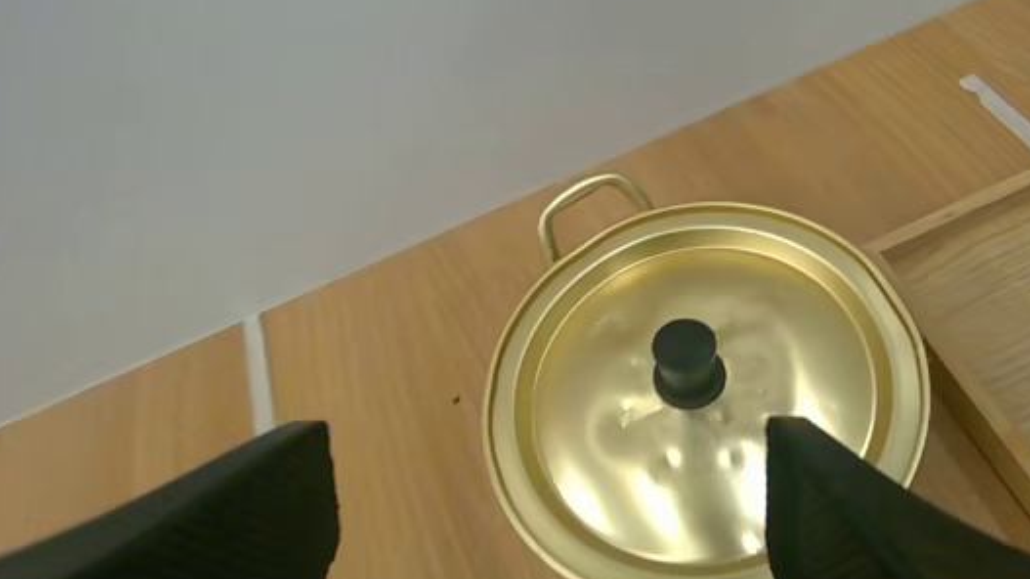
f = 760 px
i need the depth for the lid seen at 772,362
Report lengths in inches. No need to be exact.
~11 inches.
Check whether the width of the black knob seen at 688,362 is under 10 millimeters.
No.
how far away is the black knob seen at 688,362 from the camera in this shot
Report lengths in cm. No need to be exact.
~27 centimeters.
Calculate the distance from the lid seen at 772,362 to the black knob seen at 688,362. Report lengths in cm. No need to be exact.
~4 centimeters.
